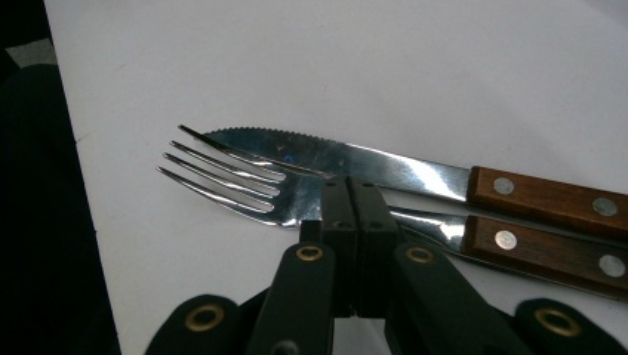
Query: the spot at pixel [431, 58] further than 100 mm from cam
Reply YES or NO.
Result: YES
Query: the spot at pixel [387, 302] further than 100 mm from cam
Reply YES or NO.
Result: NO
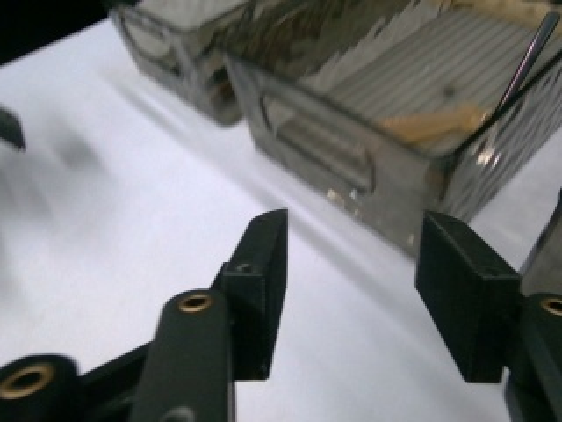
Query: the spot at pixel [146, 334] further than 300 mm from cam
Reply YES or NO.
Result: NO
Query: the spot at pixel [309, 78] further than 110 mm from cam
Reply YES or NO.
Result: YES
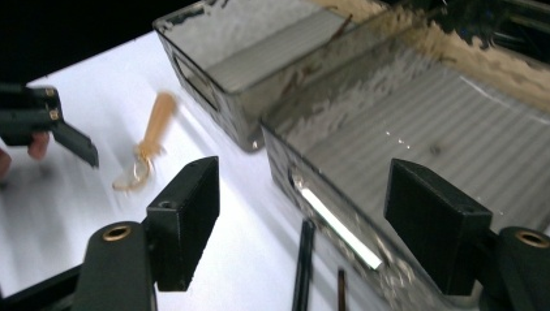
Query: the spot at pixel [220, 223] further than 530 mm from cam
Reply YES or NO.
Result: NO
Query: the spot at pixel [153, 117] further than 600 mm from cam
Reply YES or NO.
Result: NO
